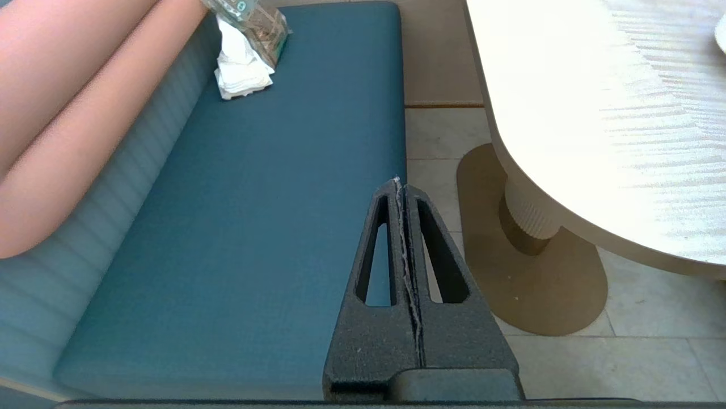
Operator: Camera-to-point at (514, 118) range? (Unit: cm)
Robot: I'd estimate 36.7 centimeters.
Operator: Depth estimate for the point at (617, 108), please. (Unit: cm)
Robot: 37.2 centimeters.
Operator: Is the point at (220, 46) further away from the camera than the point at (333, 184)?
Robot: yes
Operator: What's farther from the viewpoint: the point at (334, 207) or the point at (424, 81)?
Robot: Probably the point at (424, 81).
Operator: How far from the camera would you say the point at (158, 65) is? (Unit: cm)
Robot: 68.2 centimeters or so.
